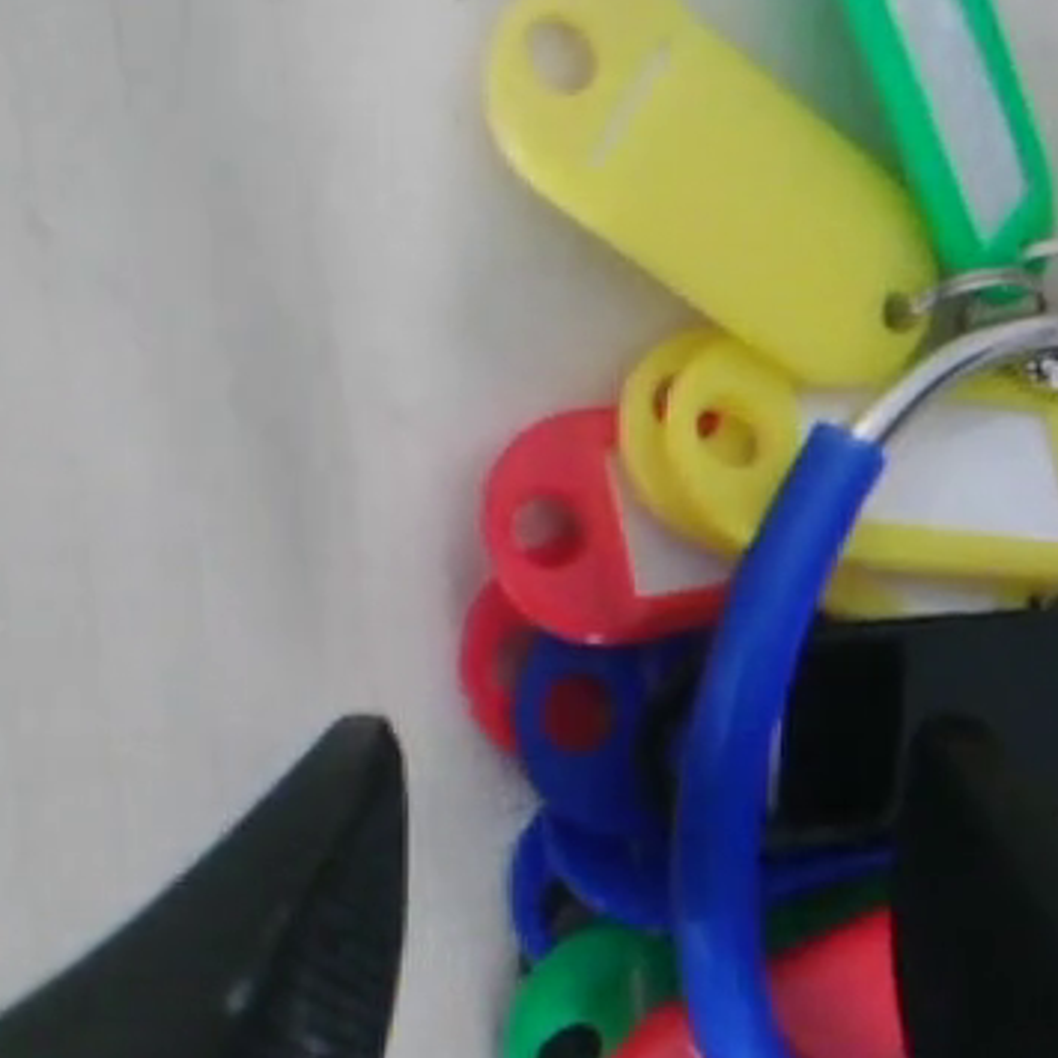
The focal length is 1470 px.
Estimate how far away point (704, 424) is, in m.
0.132
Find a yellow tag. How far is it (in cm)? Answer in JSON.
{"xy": [648, 129], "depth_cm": 12.5}
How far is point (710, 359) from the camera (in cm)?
13.1
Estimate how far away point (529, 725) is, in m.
0.131
